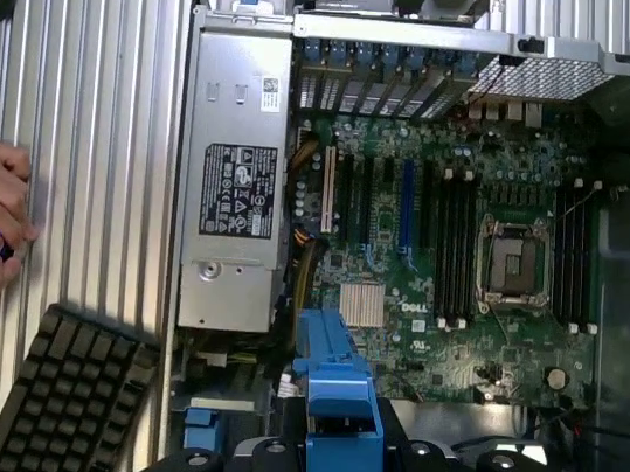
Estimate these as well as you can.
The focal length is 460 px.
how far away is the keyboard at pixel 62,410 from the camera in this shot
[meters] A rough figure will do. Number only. 0.43
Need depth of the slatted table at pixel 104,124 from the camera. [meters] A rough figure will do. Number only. 0.47
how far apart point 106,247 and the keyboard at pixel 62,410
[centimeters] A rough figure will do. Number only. 16
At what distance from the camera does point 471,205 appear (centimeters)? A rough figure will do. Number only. 48
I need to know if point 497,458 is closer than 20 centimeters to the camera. yes
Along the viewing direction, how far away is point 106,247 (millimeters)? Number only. 469
